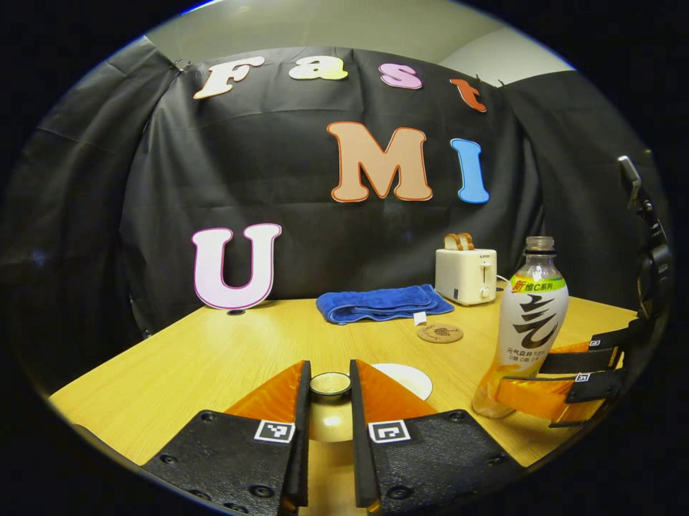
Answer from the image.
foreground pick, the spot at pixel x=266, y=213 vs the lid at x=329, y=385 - The lid at x=329, y=385.
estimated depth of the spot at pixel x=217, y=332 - 376 mm.
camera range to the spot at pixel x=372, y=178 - 635 mm.
